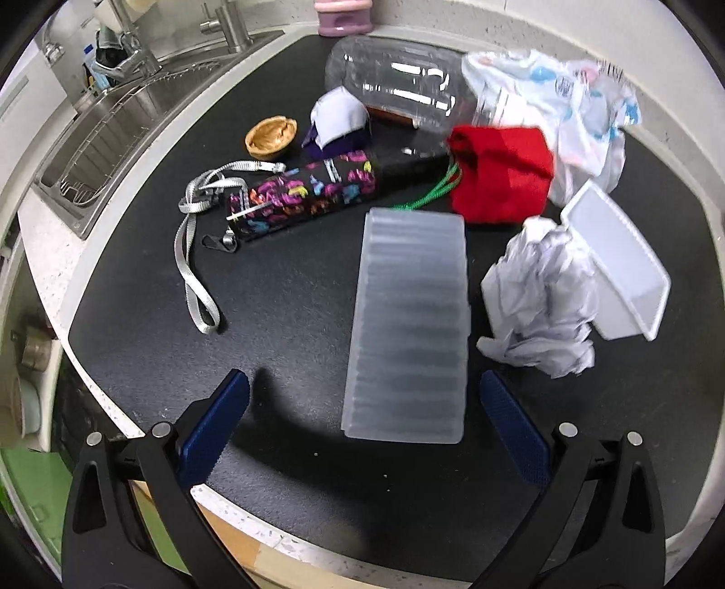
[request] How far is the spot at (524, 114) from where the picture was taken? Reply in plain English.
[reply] Maybe 4.7 inches.
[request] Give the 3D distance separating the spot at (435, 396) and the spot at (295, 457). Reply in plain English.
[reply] About 2.7 inches apart.
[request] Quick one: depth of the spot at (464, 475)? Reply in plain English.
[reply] It's roughly 3.9 inches from the lens.
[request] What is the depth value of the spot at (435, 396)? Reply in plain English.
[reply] It's about 4.4 inches away.
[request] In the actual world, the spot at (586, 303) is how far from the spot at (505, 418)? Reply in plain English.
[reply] That's roughly 2.0 inches.
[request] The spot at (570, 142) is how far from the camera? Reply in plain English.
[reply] I'd estimate 4.3 inches.
